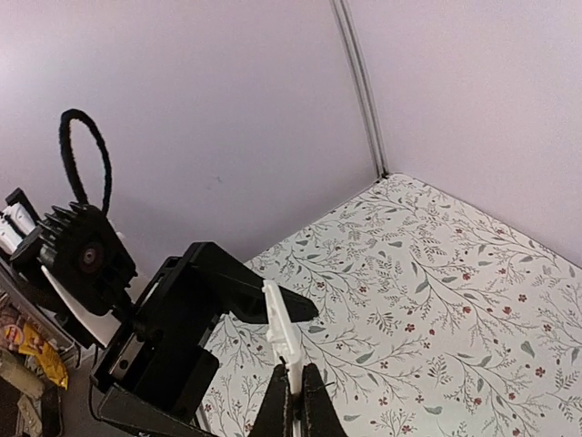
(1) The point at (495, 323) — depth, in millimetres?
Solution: 415 millimetres
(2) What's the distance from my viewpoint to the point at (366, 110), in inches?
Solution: 31.5 inches
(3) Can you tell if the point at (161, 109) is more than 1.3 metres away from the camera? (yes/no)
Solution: no
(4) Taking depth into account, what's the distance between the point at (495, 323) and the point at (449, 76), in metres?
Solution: 0.467 metres
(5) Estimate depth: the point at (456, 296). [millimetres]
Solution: 486 millimetres
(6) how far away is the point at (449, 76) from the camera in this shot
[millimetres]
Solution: 523 millimetres
